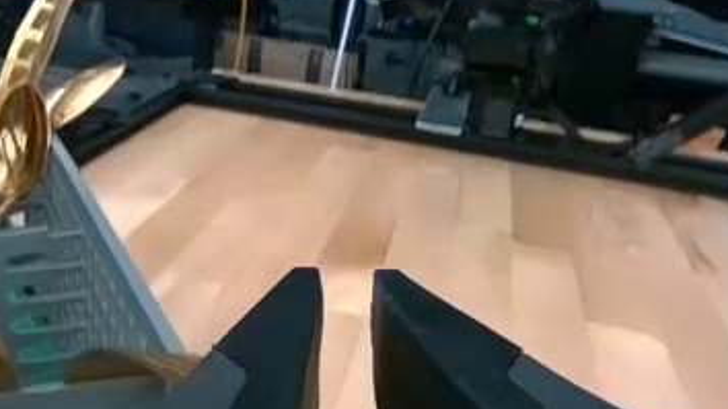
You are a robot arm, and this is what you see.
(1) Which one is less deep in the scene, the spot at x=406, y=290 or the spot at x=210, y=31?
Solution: The spot at x=406, y=290
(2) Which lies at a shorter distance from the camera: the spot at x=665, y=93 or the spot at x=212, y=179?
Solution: The spot at x=212, y=179
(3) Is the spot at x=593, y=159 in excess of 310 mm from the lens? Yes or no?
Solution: Yes
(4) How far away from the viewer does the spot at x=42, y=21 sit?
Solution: Roughly 320 mm
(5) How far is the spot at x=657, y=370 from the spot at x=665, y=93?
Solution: Roughly 760 mm
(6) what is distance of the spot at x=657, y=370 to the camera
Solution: Roughly 435 mm
